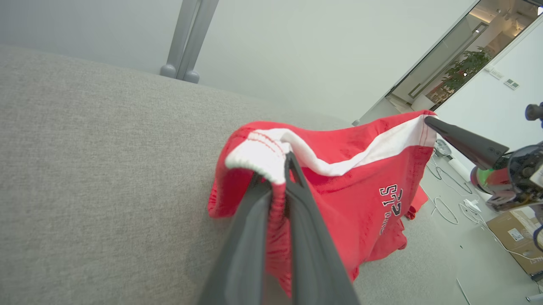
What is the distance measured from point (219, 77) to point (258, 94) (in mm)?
168

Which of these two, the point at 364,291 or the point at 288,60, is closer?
the point at 364,291

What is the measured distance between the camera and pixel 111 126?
20.8 centimetres

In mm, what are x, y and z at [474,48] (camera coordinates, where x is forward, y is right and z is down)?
(3693, 3754, -1798)

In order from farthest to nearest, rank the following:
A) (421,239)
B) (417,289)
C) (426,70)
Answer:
(426,70) → (421,239) → (417,289)

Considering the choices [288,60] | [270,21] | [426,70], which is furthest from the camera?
[426,70]

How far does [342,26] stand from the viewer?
2.320 ft

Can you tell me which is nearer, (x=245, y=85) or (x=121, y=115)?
(x=121, y=115)

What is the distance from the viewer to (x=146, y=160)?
0.20 metres

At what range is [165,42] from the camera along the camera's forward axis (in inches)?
21.16

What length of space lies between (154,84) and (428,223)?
62.4cm

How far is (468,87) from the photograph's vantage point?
314.4 centimetres

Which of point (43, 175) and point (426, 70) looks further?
point (426, 70)

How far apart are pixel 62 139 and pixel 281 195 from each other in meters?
0.21

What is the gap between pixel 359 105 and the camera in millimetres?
1108

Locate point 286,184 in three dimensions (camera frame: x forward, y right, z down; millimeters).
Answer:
(78, 5, 15)

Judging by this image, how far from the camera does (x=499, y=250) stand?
1630 mm

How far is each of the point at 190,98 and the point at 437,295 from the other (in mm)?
513

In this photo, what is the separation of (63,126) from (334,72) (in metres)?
0.86

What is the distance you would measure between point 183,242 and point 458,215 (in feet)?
7.52

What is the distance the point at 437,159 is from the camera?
2.67 metres

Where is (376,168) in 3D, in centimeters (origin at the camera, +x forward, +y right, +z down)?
(22.7, 11.4, 2.7)

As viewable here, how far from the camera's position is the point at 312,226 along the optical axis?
0.06 m
